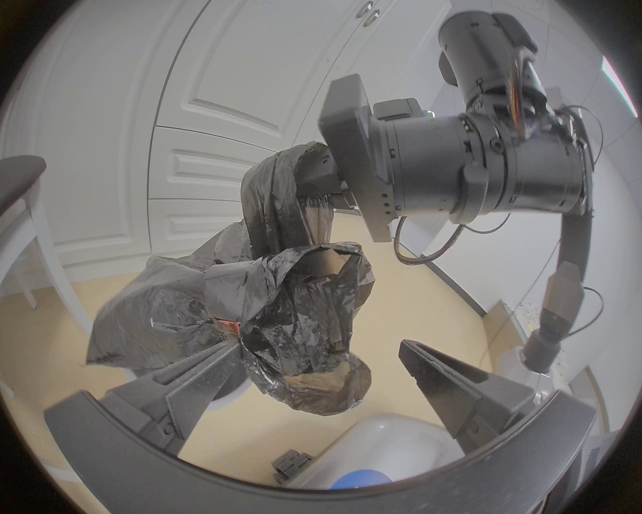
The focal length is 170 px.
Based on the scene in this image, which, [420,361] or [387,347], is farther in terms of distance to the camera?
[387,347]

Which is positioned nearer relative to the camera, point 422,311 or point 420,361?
point 420,361

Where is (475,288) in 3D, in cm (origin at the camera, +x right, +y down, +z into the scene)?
(179.7, 36.0, 156.1)

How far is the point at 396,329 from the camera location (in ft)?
2.532

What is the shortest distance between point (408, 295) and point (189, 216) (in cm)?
127.9

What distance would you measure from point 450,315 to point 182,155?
5.830ft

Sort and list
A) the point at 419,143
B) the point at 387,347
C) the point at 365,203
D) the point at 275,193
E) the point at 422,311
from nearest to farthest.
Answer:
the point at 419,143 < the point at 365,203 < the point at 275,193 < the point at 387,347 < the point at 422,311

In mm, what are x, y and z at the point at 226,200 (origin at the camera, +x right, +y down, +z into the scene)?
(-293, -179, 488)

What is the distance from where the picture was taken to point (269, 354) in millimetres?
85

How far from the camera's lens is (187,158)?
0.331 m

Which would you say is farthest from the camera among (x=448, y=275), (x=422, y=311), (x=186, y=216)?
(x=448, y=275)

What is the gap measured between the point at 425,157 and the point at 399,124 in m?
0.021

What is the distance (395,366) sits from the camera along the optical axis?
58.1cm

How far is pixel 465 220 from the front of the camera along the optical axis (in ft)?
0.234

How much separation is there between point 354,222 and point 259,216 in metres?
1.930

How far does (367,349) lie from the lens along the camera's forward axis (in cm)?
60.6

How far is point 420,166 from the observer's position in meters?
0.065

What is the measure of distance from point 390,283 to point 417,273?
0.628 meters

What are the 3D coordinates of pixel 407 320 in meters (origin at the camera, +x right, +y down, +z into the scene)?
(0.490, 0.347, 0.873)

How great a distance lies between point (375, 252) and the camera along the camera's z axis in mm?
1457

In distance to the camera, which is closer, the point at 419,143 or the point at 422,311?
the point at 419,143

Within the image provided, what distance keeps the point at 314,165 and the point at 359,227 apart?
185.9 centimetres

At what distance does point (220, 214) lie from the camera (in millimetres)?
506
